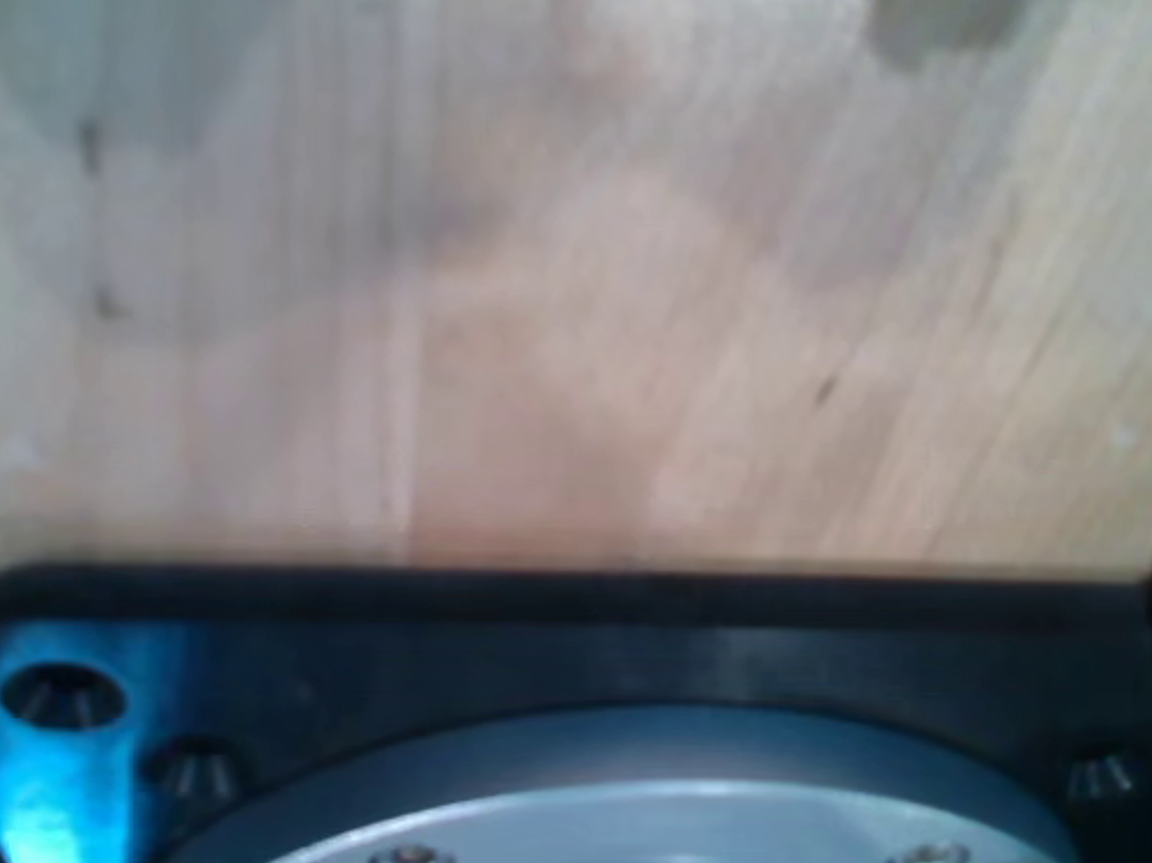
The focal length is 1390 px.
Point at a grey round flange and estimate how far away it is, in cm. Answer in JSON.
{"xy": [651, 795], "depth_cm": 13.4}
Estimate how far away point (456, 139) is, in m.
0.100
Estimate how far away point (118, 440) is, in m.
0.119
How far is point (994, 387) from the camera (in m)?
0.121
